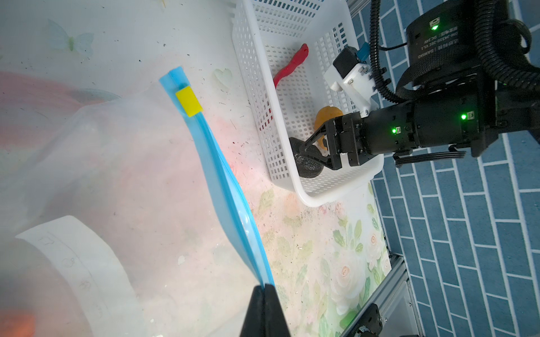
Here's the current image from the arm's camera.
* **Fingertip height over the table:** 8 inches
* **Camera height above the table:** 12 inches
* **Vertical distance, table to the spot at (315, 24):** 2 inches
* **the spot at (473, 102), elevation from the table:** 10 inches
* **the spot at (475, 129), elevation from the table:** 10 inches
